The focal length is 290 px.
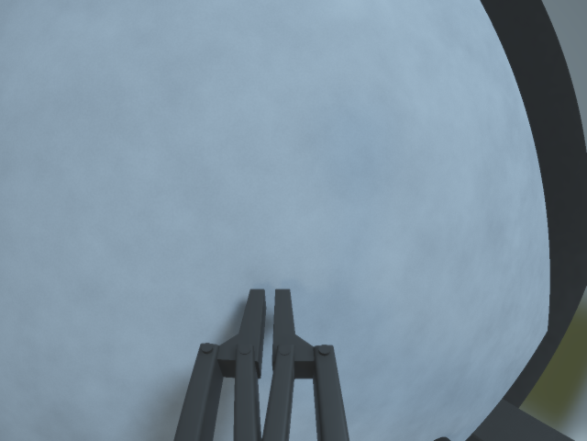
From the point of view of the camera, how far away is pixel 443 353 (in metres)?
0.21

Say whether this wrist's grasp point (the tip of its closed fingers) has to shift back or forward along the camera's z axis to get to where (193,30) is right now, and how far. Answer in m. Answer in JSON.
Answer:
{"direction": "back", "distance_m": 0.025}

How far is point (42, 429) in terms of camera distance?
10.2 centimetres

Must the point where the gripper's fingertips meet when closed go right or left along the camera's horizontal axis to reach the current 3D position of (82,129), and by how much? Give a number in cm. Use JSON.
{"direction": "left", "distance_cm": 8.6}

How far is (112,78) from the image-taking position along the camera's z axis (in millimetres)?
106

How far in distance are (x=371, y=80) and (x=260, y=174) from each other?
3.46 inches

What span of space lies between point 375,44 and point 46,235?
0.21m

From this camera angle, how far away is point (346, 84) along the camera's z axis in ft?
0.48

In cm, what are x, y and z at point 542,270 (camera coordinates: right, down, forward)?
(32.9, 6.6, 28.0)

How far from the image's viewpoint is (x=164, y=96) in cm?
11.6

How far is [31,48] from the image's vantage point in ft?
0.28

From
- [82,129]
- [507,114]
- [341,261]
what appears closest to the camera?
[82,129]

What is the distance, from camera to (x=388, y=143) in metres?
0.16

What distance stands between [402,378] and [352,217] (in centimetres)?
14.2

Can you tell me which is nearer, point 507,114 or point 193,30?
point 193,30

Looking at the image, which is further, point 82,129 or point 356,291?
point 356,291

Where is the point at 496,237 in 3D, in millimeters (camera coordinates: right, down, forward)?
(184, 15, 218)

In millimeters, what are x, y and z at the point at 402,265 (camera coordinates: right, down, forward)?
(70, 29, 177)

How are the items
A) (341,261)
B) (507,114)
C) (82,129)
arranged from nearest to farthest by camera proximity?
(82,129) → (341,261) → (507,114)

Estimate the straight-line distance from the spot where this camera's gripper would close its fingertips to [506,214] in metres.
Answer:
0.23

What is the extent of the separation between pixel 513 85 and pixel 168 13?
0.31 meters

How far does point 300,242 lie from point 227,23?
120 millimetres

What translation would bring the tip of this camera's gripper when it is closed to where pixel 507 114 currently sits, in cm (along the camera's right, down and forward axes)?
(21.5, -14.0, 7.0)

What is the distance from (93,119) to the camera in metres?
0.10

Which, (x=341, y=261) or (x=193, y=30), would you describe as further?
(x=341, y=261)

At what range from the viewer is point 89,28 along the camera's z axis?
0.314ft

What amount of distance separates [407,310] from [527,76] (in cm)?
270.4
